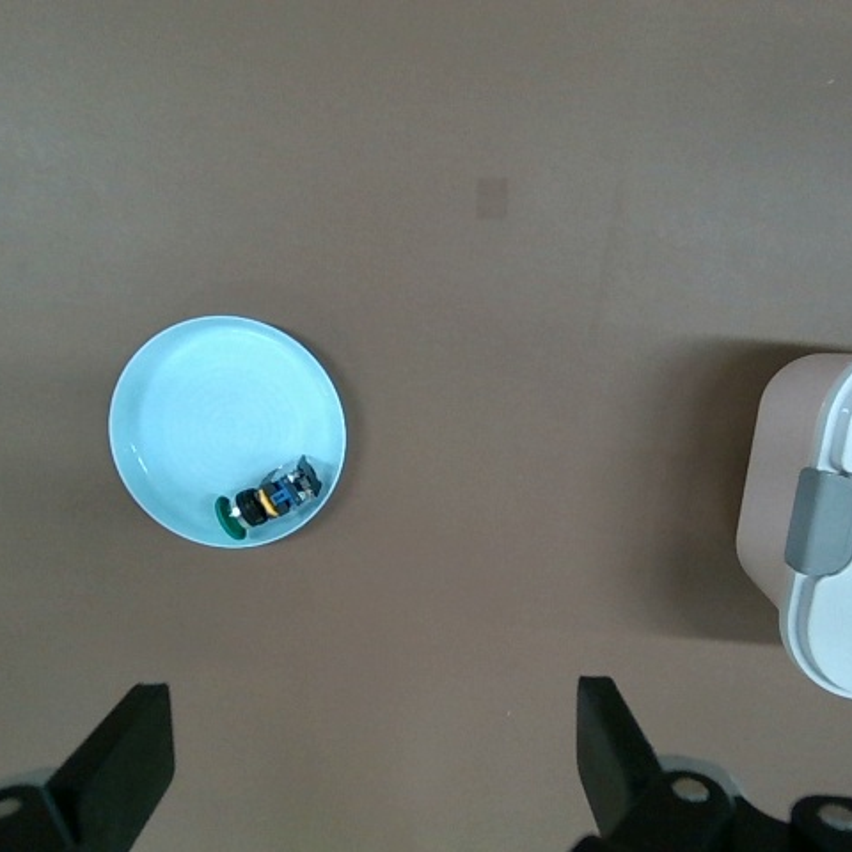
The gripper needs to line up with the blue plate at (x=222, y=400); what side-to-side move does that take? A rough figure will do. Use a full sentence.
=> The side offset from the fingertips to the blue plate at (x=222, y=400) works out to 148mm left.
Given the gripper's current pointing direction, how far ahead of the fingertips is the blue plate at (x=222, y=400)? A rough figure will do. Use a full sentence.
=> The forward offset of the blue plate at (x=222, y=400) from the gripper's fingertips along the approach axis is 384mm.
